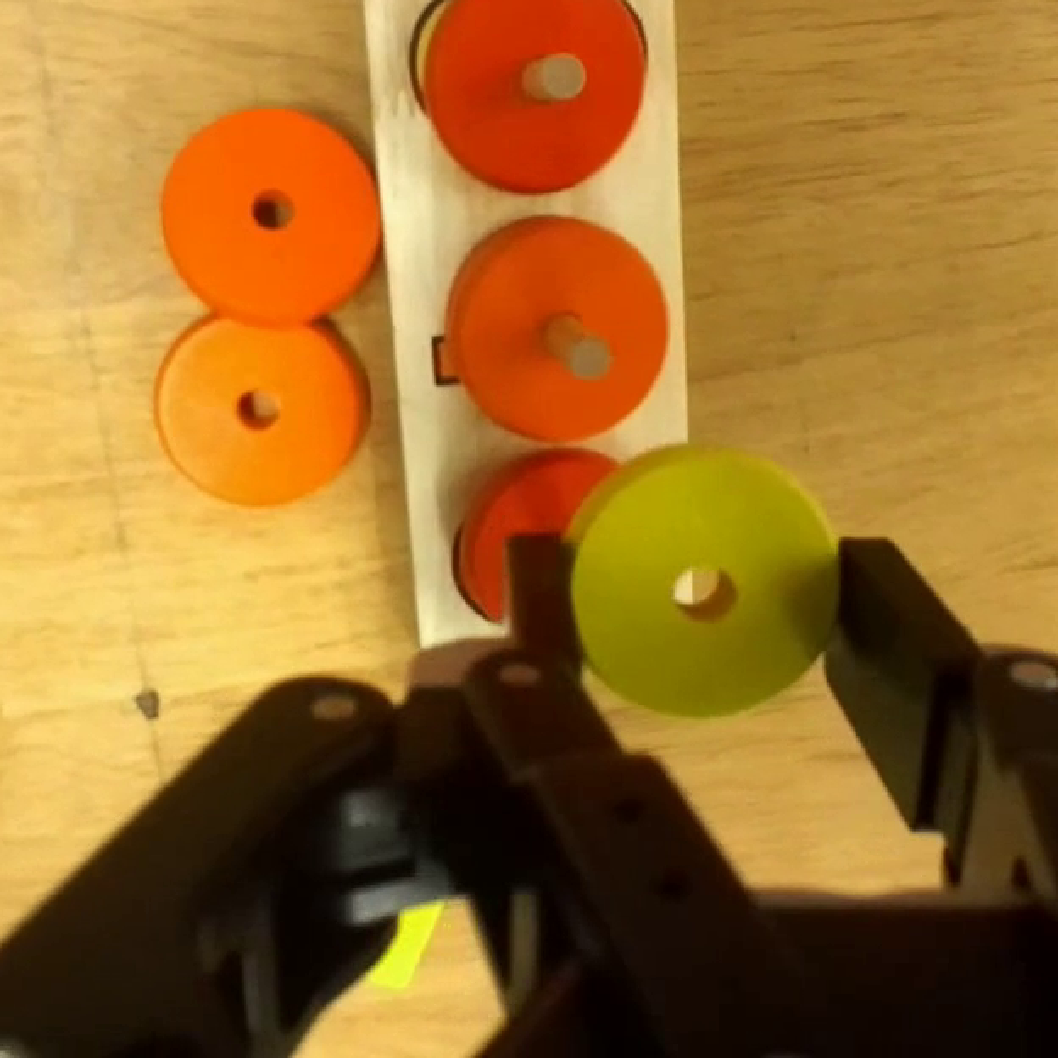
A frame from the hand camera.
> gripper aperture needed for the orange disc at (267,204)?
It's about 3.6 centimeters across.
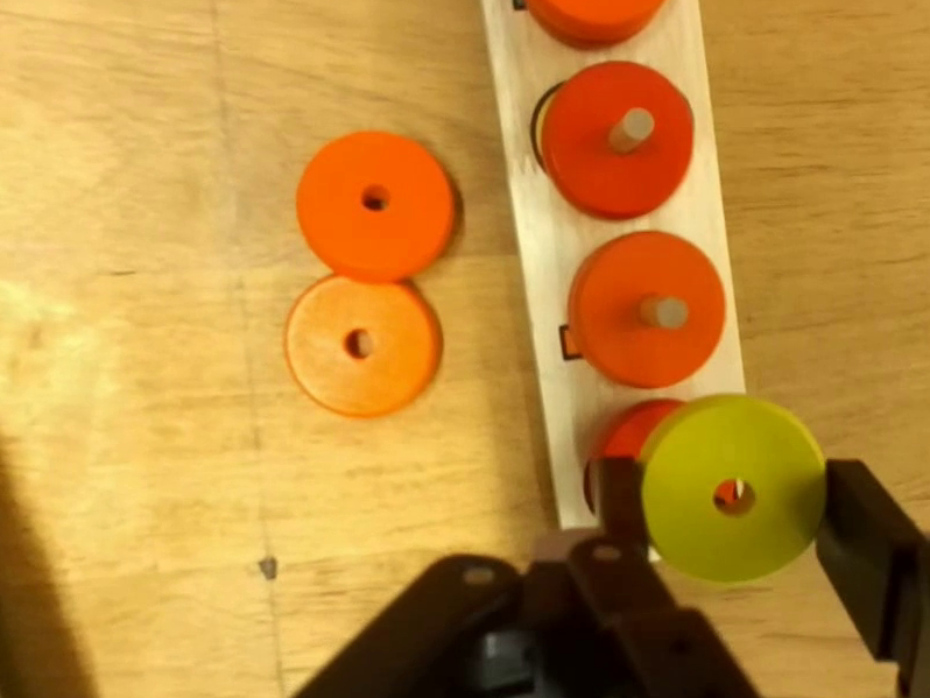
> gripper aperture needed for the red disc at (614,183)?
It's about 3.6 centimeters across.
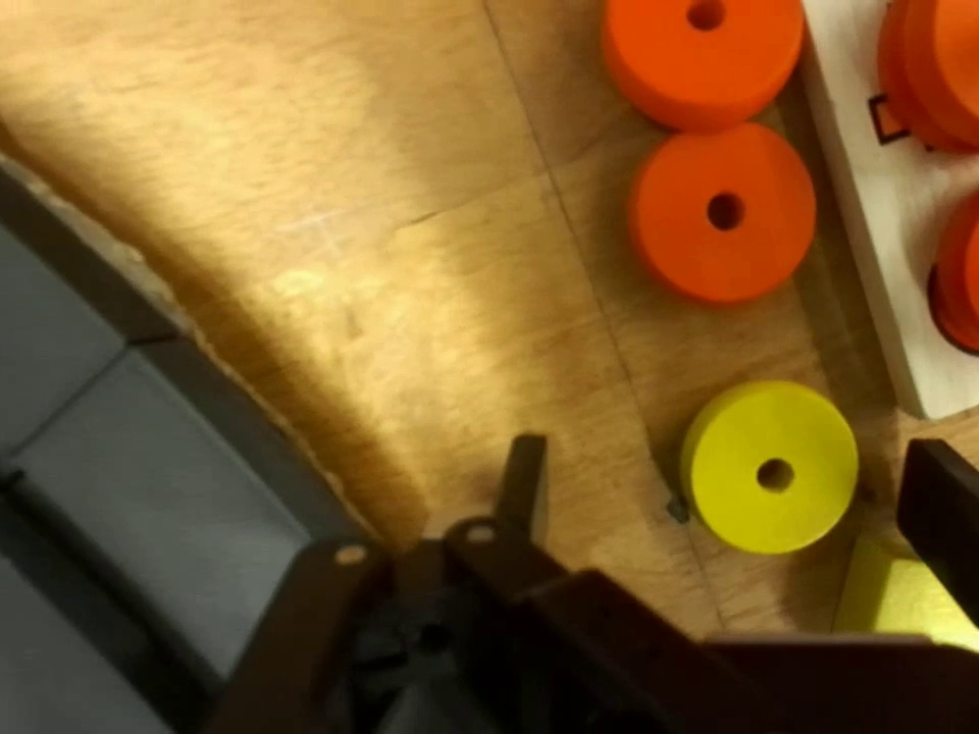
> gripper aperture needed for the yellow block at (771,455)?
It's about 3.6 centimeters across.
